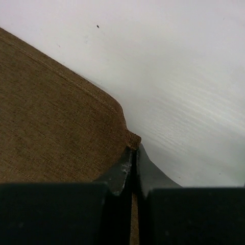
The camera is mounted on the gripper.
(1) What's the depth of the cloth @ x=31, y=113 in this frame?
Solution: 7.0 inches
(2) What's the depth of the surface at x=99, y=133 in this frame?
Solution: 6.8 inches
(3) What's the depth of the surface at x=117, y=180 in this frame?
Solution: 3.3 inches
(4) What's the depth of the surface at x=57, y=75 in this frame?
Solution: 7.2 inches
(5) What's the depth of the surface at x=207, y=130 in this frame?
Solution: 7.0 inches
